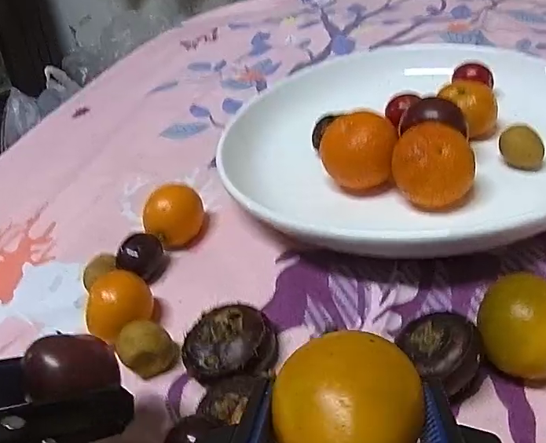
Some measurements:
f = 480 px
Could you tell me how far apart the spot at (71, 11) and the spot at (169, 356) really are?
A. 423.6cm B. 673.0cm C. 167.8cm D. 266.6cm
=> C
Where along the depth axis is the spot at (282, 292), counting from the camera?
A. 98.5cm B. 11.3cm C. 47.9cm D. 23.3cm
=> D
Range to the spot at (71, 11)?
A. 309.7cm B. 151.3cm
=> B
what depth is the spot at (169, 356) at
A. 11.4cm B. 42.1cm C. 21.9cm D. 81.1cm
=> C
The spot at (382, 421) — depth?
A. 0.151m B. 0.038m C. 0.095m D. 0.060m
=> C
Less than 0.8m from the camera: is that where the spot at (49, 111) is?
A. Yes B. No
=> B
